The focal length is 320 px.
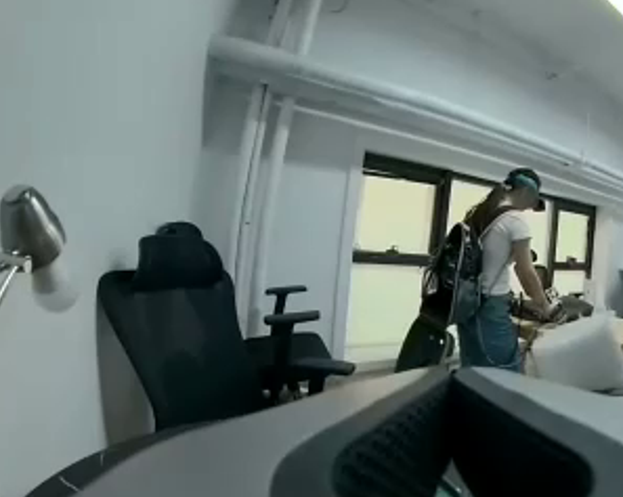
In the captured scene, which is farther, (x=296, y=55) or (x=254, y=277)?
(x=254, y=277)

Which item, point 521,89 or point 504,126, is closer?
point 504,126

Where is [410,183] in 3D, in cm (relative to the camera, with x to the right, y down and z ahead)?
(88.5, -60.8, 280.1)

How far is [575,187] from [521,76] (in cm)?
156.3

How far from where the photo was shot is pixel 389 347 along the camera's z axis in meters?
2.845

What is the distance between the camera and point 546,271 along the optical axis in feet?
9.919

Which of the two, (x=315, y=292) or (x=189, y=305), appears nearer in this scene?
(x=189, y=305)

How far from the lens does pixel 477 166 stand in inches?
110.00

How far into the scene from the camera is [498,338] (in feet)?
3.678

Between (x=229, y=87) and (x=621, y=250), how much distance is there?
5.174 metres

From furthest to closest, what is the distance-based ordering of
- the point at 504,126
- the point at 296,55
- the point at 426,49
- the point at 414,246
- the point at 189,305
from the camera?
the point at 414,246 > the point at 426,49 > the point at 504,126 > the point at 296,55 > the point at 189,305

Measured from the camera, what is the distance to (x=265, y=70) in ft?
5.975

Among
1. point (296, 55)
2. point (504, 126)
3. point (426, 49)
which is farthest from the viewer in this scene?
point (426, 49)

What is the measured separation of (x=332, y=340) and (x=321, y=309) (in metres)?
0.286

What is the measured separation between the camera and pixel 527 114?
2.496m

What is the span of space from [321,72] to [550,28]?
8.146 feet

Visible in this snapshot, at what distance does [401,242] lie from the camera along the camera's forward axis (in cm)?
285.2

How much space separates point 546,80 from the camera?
2.500 meters

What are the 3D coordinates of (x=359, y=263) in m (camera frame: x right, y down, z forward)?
(0.405, 0.129, 2.757)

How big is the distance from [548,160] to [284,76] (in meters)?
2.473

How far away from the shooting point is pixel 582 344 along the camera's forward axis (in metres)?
0.091

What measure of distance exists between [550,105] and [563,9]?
1105 mm

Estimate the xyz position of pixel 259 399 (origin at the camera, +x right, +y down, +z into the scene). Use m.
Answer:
(-0.230, 0.584, 1.266)
